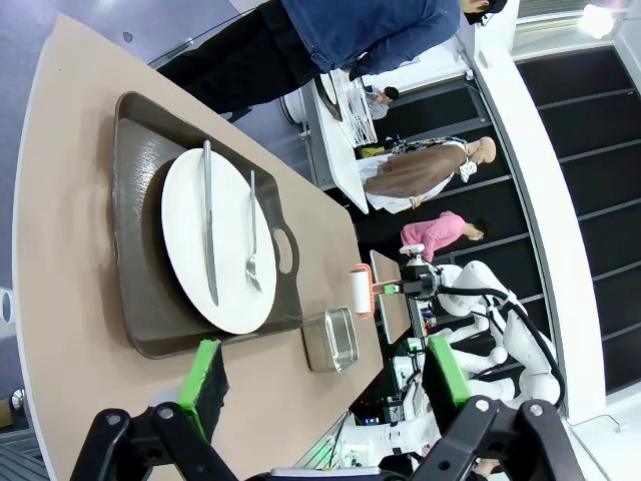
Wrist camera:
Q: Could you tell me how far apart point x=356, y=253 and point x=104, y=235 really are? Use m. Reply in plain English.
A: ~1.03 metres
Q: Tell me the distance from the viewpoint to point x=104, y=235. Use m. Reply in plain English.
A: About 0.31 metres from the camera.
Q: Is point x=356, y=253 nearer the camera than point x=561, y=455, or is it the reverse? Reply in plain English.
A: That's point x=561, y=455.
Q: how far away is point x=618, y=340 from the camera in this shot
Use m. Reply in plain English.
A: The camera is 3.26 metres from point x=618, y=340.
